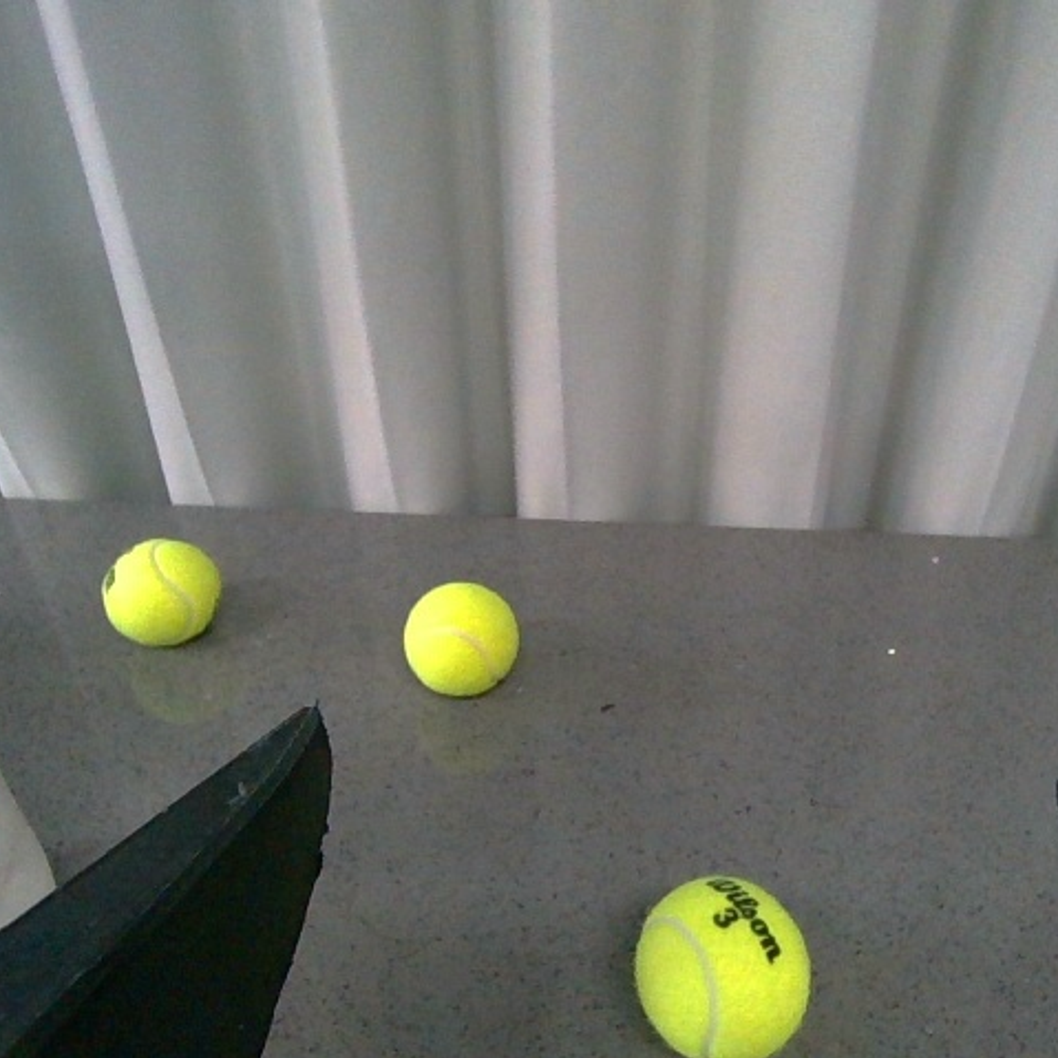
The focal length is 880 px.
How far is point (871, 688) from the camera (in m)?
0.546
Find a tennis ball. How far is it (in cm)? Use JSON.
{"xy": [721, 959], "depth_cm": 31.4}
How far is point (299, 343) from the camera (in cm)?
70.1
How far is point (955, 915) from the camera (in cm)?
40.3
